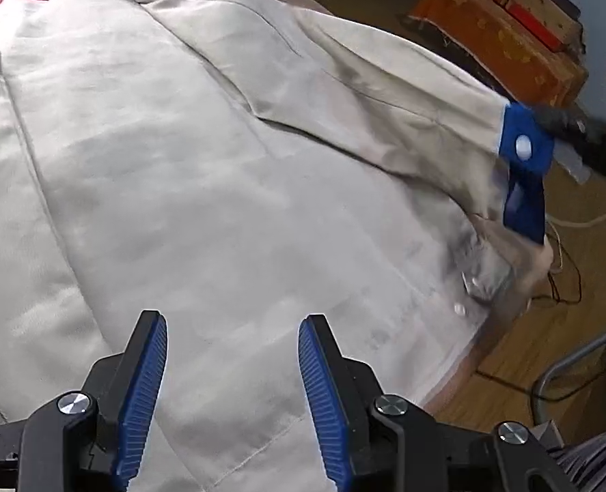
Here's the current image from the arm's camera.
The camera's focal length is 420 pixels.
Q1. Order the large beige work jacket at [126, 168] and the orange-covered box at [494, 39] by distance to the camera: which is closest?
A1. large beige work jacket

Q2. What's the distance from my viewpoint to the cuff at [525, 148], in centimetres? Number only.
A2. 29.3

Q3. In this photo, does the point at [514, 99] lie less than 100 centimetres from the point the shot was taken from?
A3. no

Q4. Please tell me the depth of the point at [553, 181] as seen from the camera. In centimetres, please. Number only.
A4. 151.7

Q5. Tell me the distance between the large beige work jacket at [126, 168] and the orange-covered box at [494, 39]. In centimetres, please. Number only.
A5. 174.1

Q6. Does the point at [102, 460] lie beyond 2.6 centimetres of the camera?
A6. yes

